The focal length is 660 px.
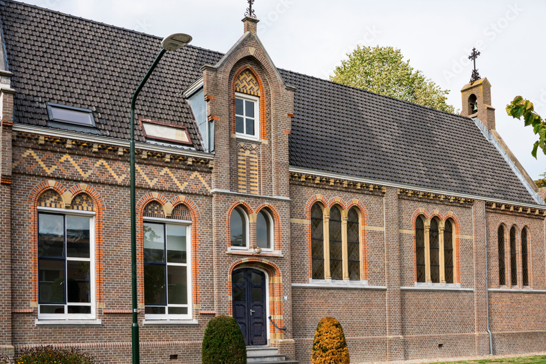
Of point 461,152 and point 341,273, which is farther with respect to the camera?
point 461,152

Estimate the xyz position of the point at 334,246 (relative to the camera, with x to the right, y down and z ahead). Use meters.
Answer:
(2.21, 2.32, 23.81)

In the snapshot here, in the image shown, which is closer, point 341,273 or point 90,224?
point 90,224

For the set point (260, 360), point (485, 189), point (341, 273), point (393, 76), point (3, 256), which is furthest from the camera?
point (393, 76)

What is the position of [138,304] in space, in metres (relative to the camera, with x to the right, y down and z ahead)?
(-3.85, 3.53, 19.15)

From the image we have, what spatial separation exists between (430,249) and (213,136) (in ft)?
35.7

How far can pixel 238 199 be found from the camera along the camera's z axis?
821 inches

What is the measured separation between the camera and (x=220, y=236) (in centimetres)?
2037

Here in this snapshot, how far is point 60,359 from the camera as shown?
52.1 ft

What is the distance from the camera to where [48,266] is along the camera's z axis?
58.9 feet

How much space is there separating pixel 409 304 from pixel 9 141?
15467mm

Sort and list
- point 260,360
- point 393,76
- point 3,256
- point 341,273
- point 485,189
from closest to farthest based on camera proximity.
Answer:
point 3,256 < point 260,360 < point 341,273 < point 485,189 < point 393,76

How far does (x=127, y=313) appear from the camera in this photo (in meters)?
18.8

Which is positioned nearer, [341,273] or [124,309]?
[124,309]

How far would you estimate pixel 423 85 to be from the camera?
47806 mm

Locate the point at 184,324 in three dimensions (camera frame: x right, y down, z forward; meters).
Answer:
(-2.59, 4.18, 19.57)

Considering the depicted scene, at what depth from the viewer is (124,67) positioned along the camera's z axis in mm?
21760

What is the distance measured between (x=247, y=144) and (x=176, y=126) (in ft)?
7.78

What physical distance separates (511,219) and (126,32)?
60.7ft

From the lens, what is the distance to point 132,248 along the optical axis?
1314 centimetres

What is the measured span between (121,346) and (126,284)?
67.2 inches

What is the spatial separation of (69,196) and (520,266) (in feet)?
67.5

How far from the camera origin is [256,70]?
2201cm
